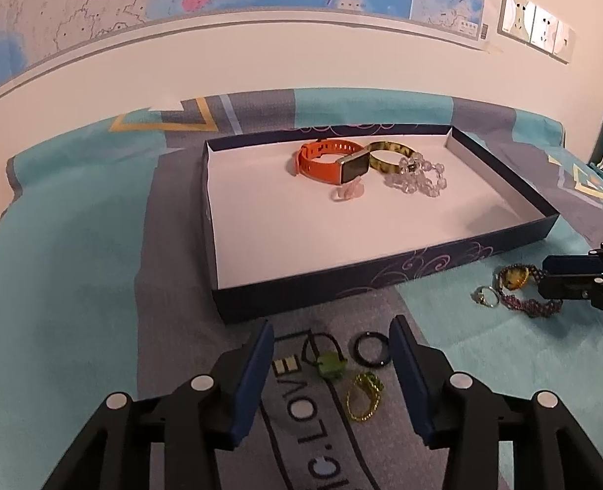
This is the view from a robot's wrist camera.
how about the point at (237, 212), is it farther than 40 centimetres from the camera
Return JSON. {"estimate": false}
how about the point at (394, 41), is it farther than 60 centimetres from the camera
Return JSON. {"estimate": false}
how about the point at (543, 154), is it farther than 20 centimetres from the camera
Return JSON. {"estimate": true}
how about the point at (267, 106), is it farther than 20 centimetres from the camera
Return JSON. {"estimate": true}
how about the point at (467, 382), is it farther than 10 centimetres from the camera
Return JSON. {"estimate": false}
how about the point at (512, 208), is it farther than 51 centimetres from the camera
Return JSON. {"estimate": false}
